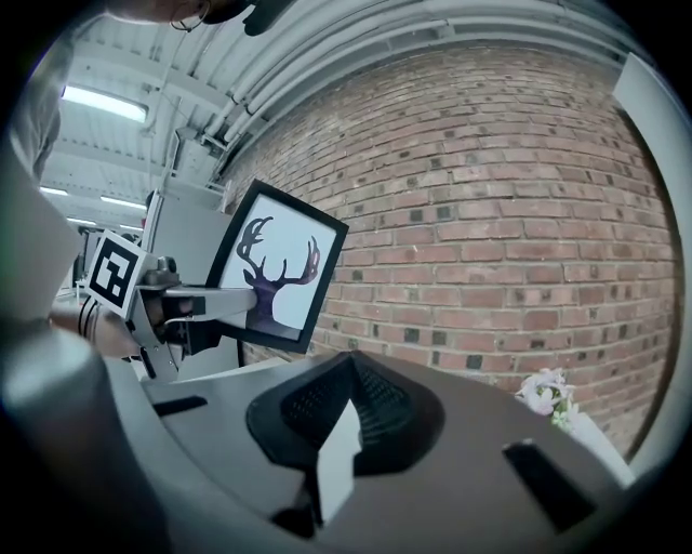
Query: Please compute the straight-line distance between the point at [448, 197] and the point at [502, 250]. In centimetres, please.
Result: approximately 21 centimetres
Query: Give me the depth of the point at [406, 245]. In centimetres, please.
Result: approximately 46 centimetres
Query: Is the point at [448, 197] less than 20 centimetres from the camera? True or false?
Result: false
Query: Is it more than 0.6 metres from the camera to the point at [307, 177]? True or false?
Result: true
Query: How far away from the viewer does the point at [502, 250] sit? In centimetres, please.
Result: approximately 33 centimetres
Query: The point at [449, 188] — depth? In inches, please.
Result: approximately 16 inches
